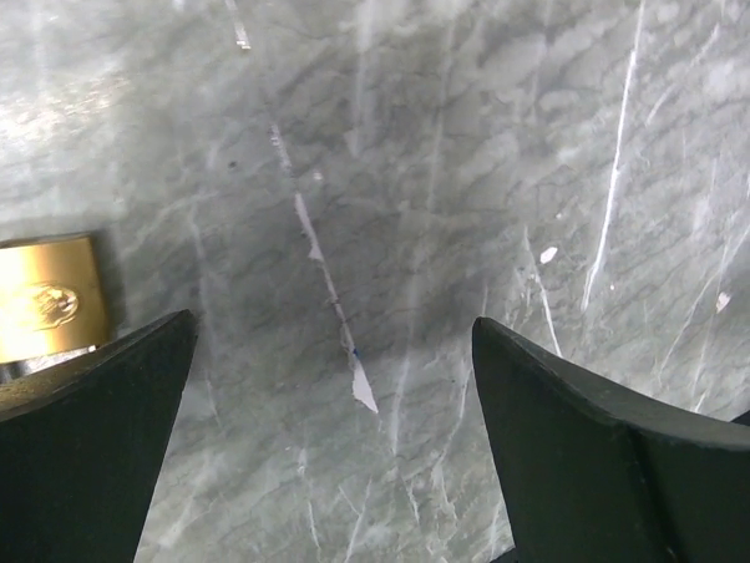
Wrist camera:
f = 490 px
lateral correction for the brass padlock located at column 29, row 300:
left
